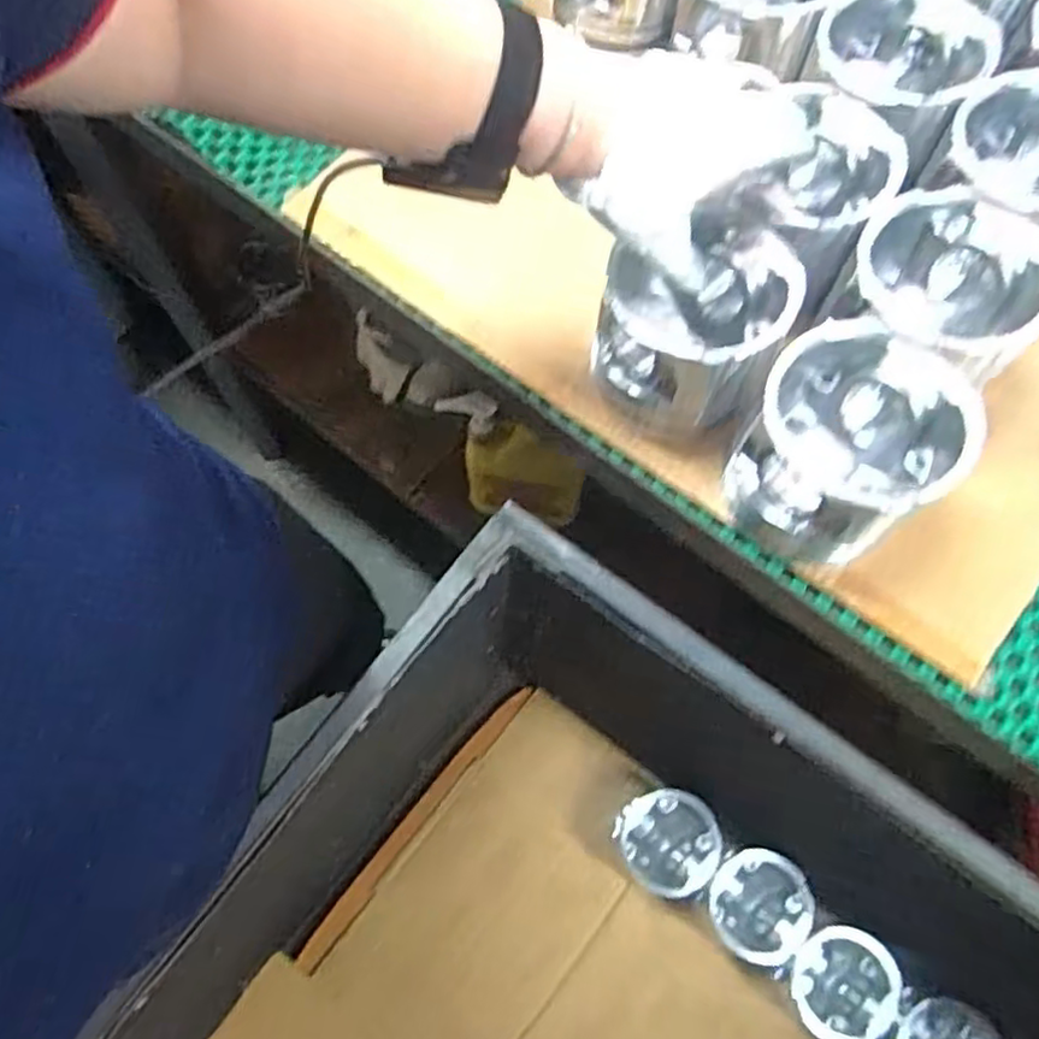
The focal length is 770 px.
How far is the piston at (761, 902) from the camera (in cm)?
92.0
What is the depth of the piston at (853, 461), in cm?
46.2
